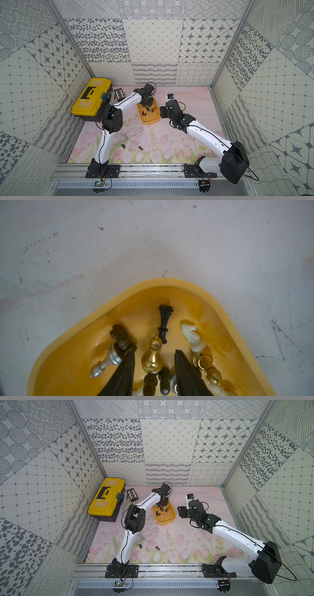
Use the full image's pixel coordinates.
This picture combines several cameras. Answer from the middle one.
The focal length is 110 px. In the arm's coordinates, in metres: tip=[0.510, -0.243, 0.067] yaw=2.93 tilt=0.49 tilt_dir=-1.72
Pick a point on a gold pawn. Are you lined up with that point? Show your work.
Gold pawn: at (152, 357)
Spot straight below the gripper: (155, 342)
Error right in the image ≈ -0.005 m
Error up in the image ≈ -0.016 m
Image right, in the arm's axes = (cos(yaw), sin(yaw)) = (cos(2.93), sin(2.93)) = (-0.978, 0.210)
Image up, in the arm's axes = (-sin(yaw), cos(yaw)) = (-0.210, -0.978)
Move = error right × image right + error up × image up = -0.005 × (-0.978, 0.210) + (-0.016) × (-0.210, -0.978) = (0.008, 0.015) m
Target = tip + move = (0.510, -0.243) + (0.008, 0.015) = (0.518, -0.228) m
Distance to move = √(0.008² + 0.015²) = 0.017 m
Lined up (within 0.02 m)? 0.017 < 0.02, so yes
